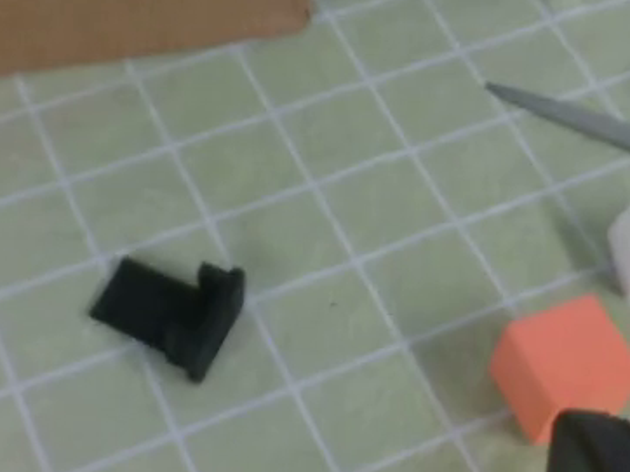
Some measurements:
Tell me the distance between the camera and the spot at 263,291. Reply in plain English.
The spot at 263,291 lies at roughly 420mm from the camera.
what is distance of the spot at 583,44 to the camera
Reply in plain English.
The scene depth at the spot at 583,44 is 504mm.
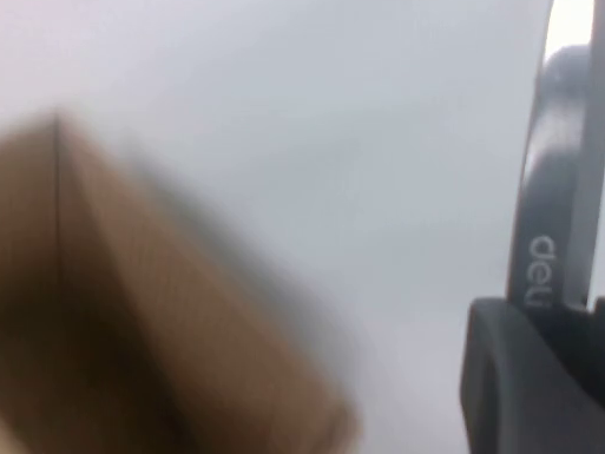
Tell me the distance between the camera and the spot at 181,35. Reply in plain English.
The spot at 181,35 lies at roughly 469mm from the camera.
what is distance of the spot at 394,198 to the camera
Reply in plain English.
The scene depth at the spot at 394,198 is 440mm.
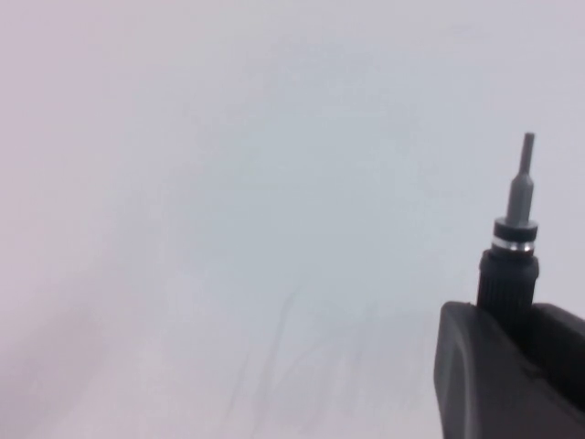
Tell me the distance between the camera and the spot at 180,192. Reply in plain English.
The spot at 180,192 lies at roughly 389mm from the camera.
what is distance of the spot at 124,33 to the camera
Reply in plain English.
The scene depth at the spot at 124,33 is 396mm.
